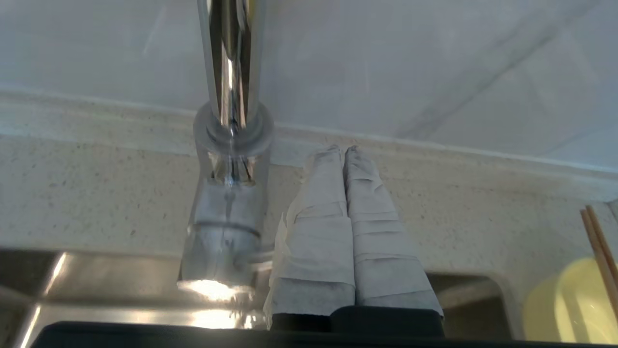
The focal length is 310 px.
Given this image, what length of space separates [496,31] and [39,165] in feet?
1.179

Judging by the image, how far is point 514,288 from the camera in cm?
30.8

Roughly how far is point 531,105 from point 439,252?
0.155 metres

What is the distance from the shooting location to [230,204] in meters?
0.188

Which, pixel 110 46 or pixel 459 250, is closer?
pixel 110 46

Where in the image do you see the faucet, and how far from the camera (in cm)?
(231, 145), 17.3 cm

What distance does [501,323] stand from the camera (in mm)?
302

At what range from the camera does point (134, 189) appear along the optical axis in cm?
26.0

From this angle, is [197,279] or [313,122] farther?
[313,122]

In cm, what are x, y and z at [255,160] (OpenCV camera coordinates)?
(-3.2, -0.8, 17.9)

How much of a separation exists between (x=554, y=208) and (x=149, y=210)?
0.428m

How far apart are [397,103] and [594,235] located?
22.3 cm

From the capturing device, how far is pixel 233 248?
18.1 centimetres

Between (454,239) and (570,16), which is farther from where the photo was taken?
(454,239)

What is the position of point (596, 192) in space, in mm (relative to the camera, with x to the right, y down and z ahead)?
(336, 21, 362)

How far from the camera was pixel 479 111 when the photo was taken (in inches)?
10.29

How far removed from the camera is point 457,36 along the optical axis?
20.4 centimetres

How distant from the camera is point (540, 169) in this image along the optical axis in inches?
12.94
